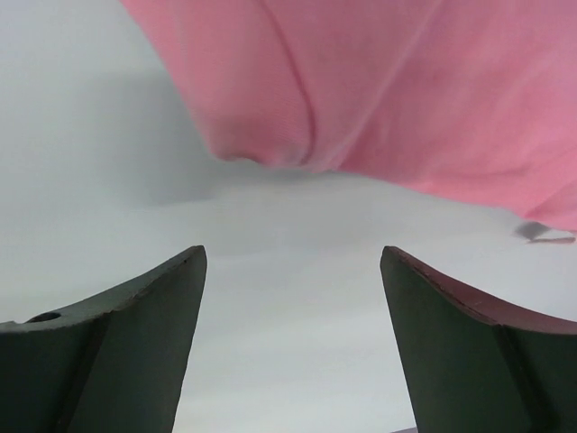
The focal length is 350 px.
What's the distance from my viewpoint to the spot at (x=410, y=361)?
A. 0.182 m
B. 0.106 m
B.
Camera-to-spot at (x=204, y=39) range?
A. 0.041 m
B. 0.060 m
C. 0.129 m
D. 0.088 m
C.
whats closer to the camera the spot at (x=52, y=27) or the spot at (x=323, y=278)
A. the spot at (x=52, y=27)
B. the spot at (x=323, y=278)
A.
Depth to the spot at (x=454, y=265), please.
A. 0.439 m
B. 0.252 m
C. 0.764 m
B.
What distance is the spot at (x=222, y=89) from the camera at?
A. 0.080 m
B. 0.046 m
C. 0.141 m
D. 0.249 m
C.
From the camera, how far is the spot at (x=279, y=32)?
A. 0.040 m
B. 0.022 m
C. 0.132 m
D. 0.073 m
C.
